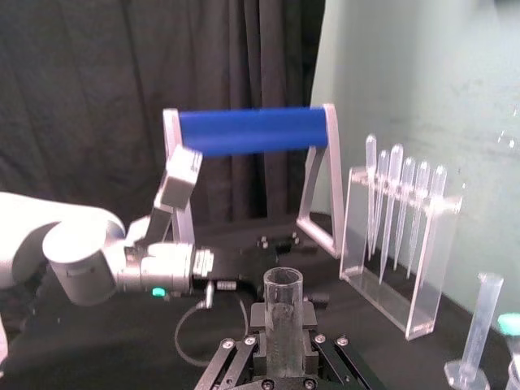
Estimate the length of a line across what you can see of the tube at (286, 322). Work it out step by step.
Real size ~ 1.6 cm
Edges: (266, 322), (301, 322)
Apparent size = 301 - 266 = 35 px
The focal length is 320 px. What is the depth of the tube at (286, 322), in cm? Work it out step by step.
Distance from the camera = focal length * real size / apparent size = 320 * 1.6 / 35 = 14.6 cm
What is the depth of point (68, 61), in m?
1.049
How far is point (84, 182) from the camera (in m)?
1.194
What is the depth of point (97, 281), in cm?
33.9
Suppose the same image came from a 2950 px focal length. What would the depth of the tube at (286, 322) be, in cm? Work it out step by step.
Distance from the camera = focal length * real size / apparent size = 2950 * 1.6 / 35 = 134.9 cm
